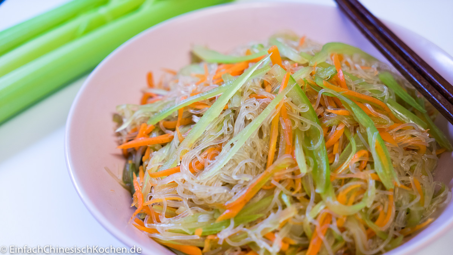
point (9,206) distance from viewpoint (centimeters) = 17
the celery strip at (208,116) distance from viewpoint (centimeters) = 15
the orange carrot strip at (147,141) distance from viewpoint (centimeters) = 16
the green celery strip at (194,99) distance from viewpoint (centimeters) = 16
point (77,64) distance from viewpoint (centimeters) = 22
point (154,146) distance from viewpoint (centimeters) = 17
